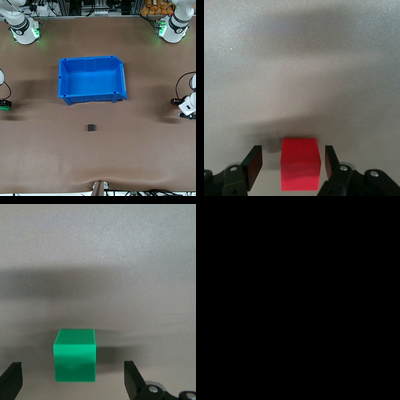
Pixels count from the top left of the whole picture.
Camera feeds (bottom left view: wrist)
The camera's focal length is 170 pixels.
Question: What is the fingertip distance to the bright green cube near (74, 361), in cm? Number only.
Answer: 2.2

